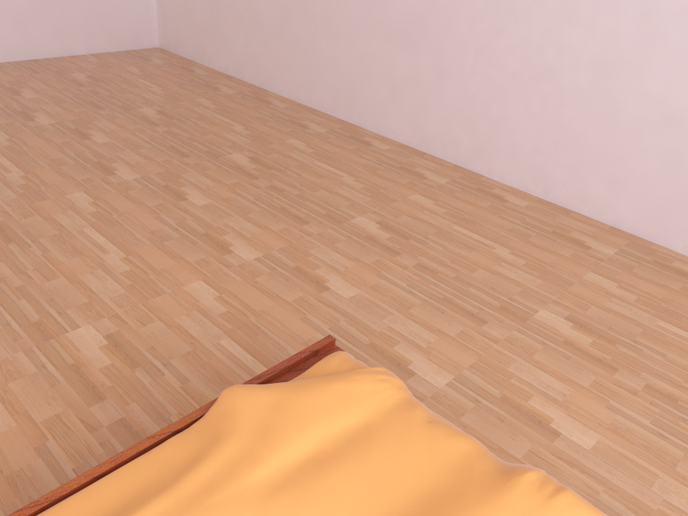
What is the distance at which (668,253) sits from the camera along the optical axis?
2371mm

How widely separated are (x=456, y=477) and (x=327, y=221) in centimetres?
151

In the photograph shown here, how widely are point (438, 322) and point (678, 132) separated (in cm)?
126

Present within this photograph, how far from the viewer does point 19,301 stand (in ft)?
5.68

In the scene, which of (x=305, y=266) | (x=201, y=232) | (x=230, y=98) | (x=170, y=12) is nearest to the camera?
(x=305, y=266)

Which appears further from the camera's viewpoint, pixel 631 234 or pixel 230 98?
pixel 230 98

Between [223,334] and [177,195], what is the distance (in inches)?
36.4

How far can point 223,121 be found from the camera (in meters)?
3.23

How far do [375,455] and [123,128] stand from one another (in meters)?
2.55

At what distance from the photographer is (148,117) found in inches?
125

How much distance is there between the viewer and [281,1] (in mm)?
3493

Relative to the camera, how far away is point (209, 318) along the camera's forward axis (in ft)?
5.72

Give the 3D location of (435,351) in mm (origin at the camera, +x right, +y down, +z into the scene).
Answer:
(263, 267, 1711)

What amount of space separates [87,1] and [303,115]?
186 cm

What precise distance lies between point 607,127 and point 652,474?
4.94 ft

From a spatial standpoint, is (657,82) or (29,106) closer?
(657,82)

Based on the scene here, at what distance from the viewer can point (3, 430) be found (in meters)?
1.33

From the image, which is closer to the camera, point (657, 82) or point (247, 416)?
point (247, 416)

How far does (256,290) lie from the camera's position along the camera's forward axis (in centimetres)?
189

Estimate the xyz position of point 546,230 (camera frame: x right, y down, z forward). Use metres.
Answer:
(0.83, -0.11, 2.45)

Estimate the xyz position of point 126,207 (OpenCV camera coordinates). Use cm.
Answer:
(-84, -19, 229)

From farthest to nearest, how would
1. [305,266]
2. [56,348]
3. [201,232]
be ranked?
[201,232] > [305,266] > [56,348]

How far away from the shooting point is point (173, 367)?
156 cm
